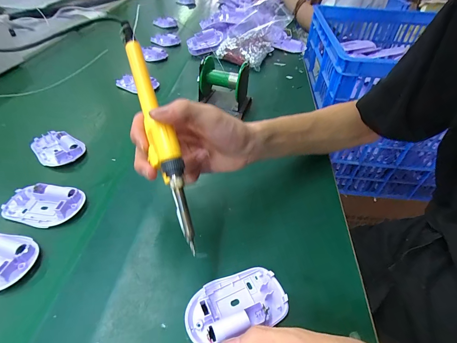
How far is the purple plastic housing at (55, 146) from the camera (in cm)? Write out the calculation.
Opposite edges: (31, 148), (86, 148)
True size ≈ 8.5 cm
Size in pixels = 86 − 31 = 55 px
Focal length ≈ 260 px
Depth = focal length × true size / size in pixels = 260 × 8.5 / 55 = 40.2 cm
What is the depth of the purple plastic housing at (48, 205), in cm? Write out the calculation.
Opposite edges: (6, 201), (79, 211)
True size ≈ 9.0 cm
Size in pixels = √((79 − 6)² + (211 − 201)²) = 74 px
Depth = focal length × true size / size in pixels = 260 × 9.0 / 74 = 31.6 cm
